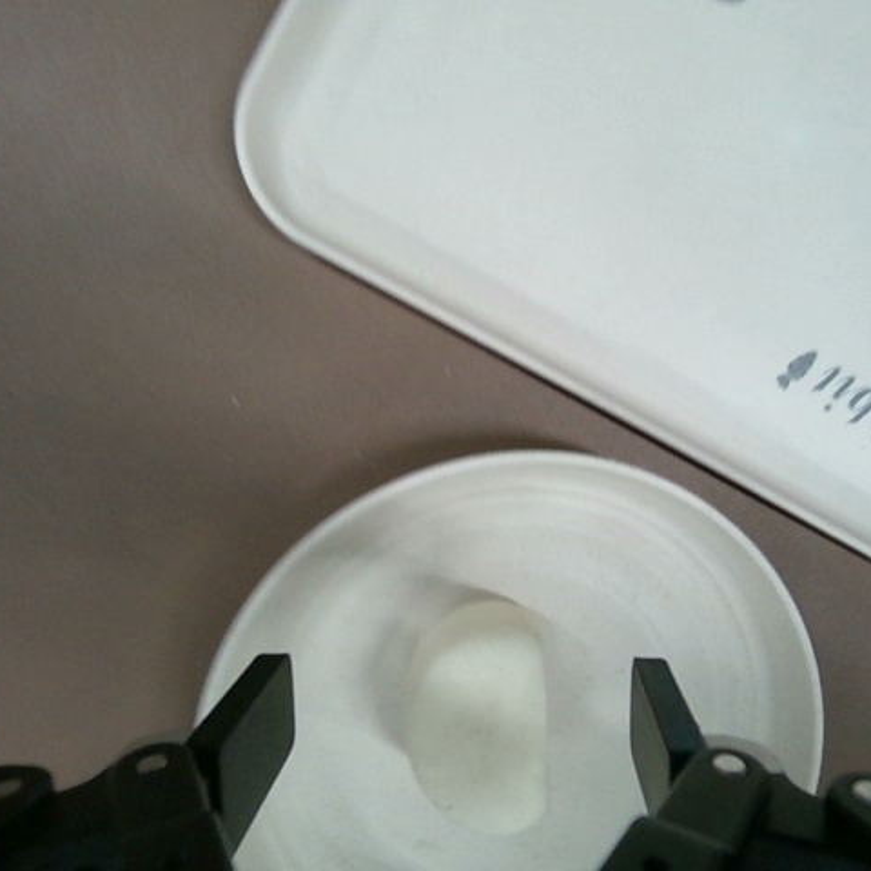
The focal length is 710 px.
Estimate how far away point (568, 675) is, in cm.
23.6
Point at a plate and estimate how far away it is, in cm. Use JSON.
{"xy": [621, 570], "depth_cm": 23.1}
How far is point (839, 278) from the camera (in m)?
0.237
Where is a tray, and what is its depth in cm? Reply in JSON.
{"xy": [772, 227], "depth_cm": 23.1}
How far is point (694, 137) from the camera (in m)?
0.223
